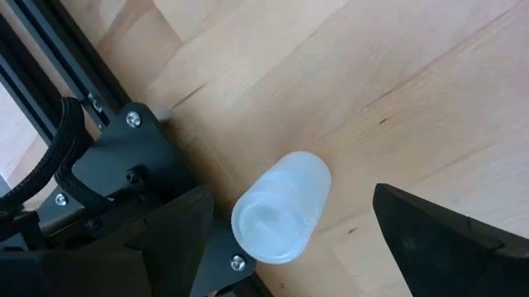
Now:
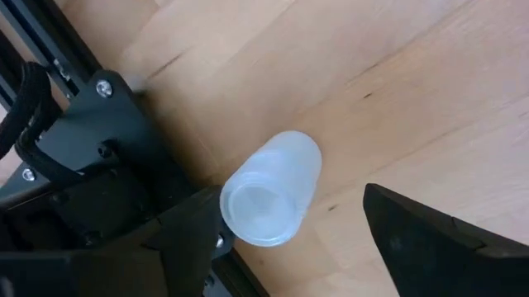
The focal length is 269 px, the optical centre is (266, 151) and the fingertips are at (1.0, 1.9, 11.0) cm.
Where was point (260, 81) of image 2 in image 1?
[278, 109]
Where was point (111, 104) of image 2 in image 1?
[139, 133]
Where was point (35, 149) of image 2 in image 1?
[72, 178]
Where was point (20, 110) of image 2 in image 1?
[59, 143]
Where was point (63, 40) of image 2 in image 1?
[96, 76]
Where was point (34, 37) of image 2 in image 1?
[71, 74]
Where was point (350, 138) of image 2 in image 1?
[366, 162]
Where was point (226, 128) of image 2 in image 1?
[245, 154]
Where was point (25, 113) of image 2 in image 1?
[64, 145]
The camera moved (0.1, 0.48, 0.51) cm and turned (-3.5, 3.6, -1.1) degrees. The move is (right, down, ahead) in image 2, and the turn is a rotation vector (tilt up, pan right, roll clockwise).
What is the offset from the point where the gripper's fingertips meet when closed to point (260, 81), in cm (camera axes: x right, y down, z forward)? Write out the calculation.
Same point in image 1: (278, 109)
Lens distortion: small, but the shift is too small to rely on once the turn is undone
Estimated depth ≈ 14.5 cm
Right of the camera = (x - centre x) × depth / focal length = (260 - 266) × 14.5 / 269 = -0.3 cm
Down from the camera = (y - centre y) × depth / focal length = (81 - 151) × 14.5 / 269 = -3.8 cm
Offset = (right, down, depth) - fingertips = (-0.3, -3.8, 14.5) - (1.0, 1.9, 11.0) = (-1.3, -5.7, 3.5) cm
If I closed now, would that point be between the fingertips? no
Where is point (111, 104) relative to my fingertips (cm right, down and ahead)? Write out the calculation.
Same point in image 1: (139, 133)
Lens distortion: small
Corrected for the turn = (139, 133) rotated by (3.5, -3.6, 1.1) degrees = (117, 113)
Shift in y = 113 - 104 = 9 px, too small to triangulate
Estimated depth ≈ 15.2 cm
Right of the camera = (x - centre x) × depth / focal length = (111 - 266) × 15.2 / 269 = -8.8 cm
Down from the camera = (y - centre y) × depth / focal length = (104 - 151) × 15.2 / 269 = -2.7 cm
Offset = (right, down, depth) - fingertips = (-8.8, -2.7, 15.2) - (1.0, 1.9, 11.0) = (-9.8, -4.6, 4.2) cm
If I closed now, would that point be between the fingertips? no
